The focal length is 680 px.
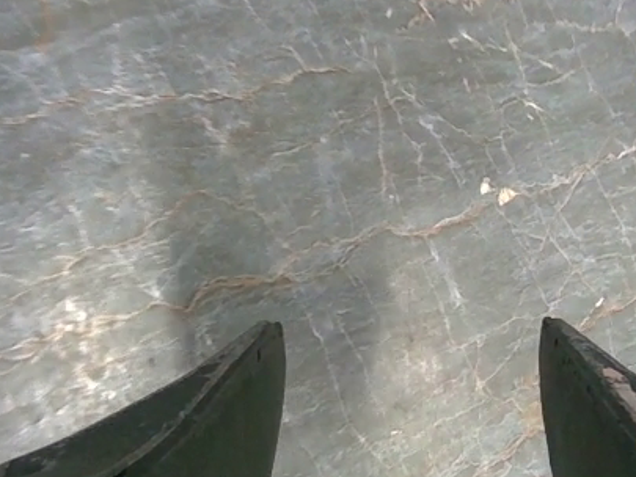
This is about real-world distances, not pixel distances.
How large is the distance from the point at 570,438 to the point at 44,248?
14.7 centimetres

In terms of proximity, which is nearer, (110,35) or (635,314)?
(110,35)

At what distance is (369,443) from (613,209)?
0.366ft

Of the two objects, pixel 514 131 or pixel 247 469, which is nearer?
pixel 247 469

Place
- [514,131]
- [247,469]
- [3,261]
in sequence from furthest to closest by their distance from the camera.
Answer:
[514,131] > [3,261] > [247,469]

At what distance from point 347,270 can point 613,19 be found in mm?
124

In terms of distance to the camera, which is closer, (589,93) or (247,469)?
(247,469)

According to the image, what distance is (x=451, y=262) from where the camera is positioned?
0.211 metres

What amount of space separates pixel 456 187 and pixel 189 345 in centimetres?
9.3

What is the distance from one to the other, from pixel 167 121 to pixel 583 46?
135 mm

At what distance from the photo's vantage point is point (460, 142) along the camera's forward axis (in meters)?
0.211

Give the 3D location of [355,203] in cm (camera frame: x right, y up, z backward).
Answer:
(1.2, 1.1, -20.7)

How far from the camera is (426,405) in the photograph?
209 mm

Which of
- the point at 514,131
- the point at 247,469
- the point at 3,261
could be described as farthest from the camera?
the point at 514,131

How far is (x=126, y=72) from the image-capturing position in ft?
0.649

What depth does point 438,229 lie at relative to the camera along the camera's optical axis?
0.690 feet

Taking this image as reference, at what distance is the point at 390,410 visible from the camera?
8.18 inches

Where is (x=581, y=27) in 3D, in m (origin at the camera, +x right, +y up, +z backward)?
(0.088, 0.071, -0.217)

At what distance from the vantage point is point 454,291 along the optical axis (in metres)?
0.211

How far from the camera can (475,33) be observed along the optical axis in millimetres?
212

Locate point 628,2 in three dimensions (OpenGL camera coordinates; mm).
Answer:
(106, 81, -220)

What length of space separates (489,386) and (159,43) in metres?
0.143

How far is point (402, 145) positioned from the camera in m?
0.209
